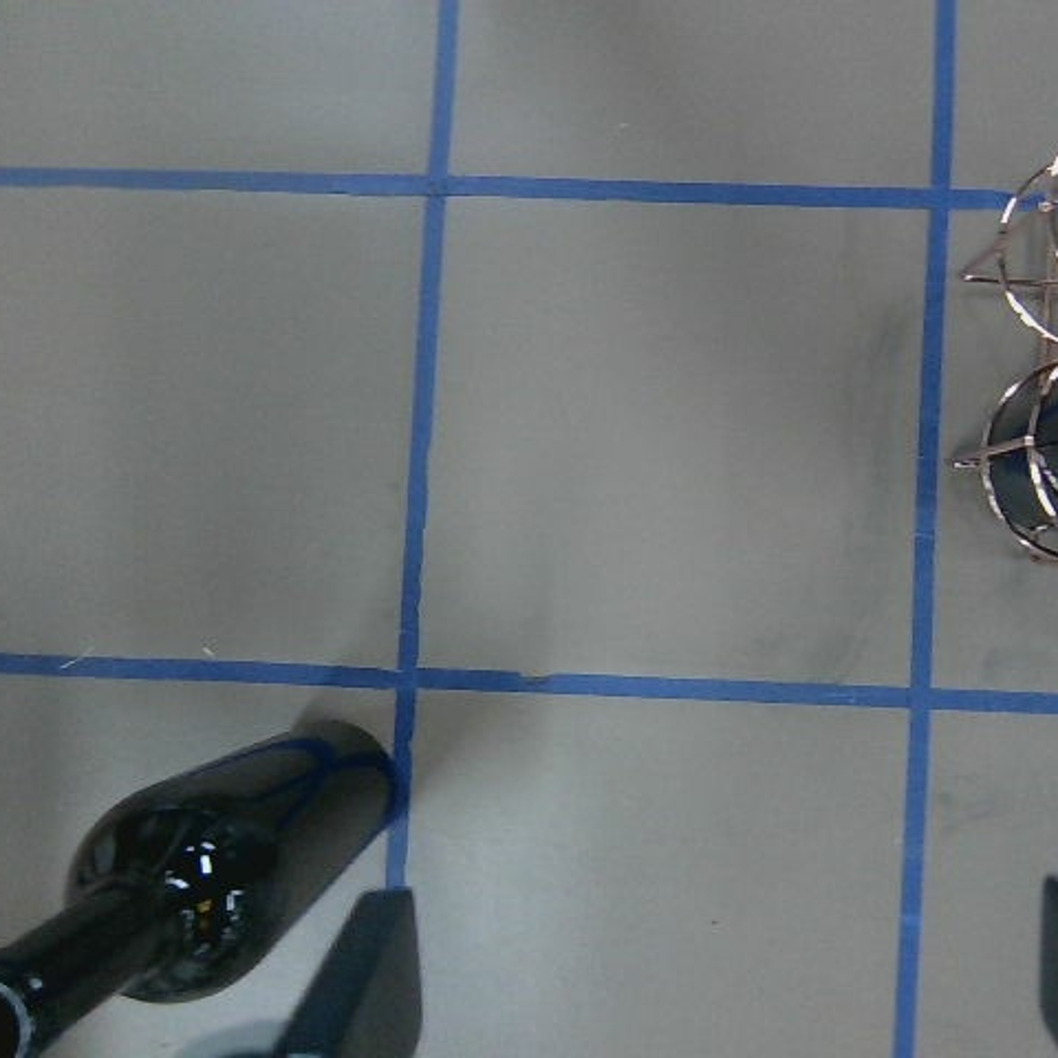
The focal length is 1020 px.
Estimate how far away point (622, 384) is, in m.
0.490
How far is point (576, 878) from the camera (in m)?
0.485
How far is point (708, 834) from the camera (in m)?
0.483
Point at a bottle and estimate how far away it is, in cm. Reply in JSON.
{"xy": [192, 876], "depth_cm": 32.0}
